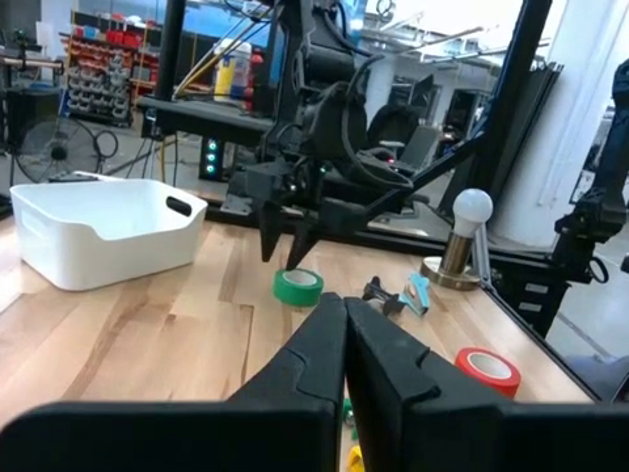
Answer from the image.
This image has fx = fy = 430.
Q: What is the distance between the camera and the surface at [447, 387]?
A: 0.062 m.
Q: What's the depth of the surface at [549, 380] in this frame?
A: 0.476 m.
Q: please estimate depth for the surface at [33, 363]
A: 0.334 m.
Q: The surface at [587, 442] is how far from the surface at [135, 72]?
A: 4.362 m.
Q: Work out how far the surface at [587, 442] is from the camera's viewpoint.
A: 0.036 m.
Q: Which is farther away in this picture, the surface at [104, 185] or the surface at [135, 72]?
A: The surface at [135, 72].
